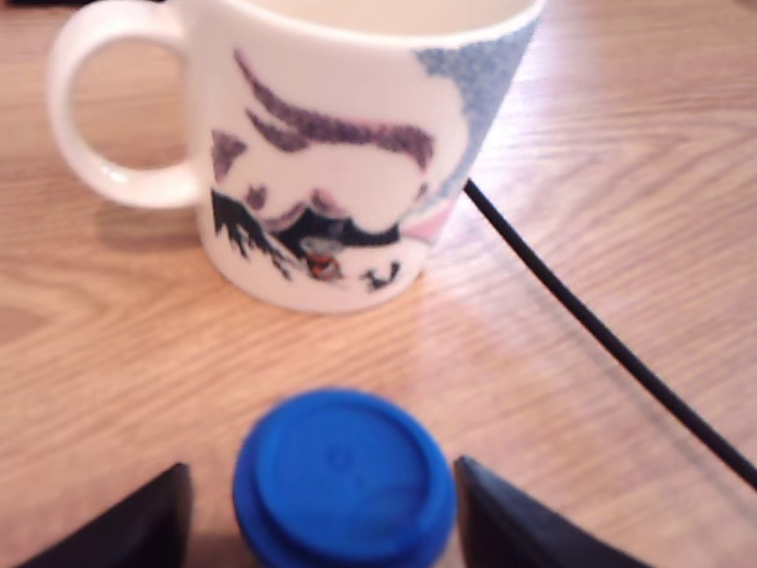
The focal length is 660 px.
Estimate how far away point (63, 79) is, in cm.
14.3
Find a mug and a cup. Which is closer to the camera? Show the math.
Mug: pixel (344, 94), depth ≈ 13.0 cm
Cup: pixel (344, 502), depth ≈ 10.3 cm
Compare the depths: 10.3 < 13.0
Closer to the camera: cup
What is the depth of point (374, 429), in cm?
11.3
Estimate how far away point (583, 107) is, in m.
0.272
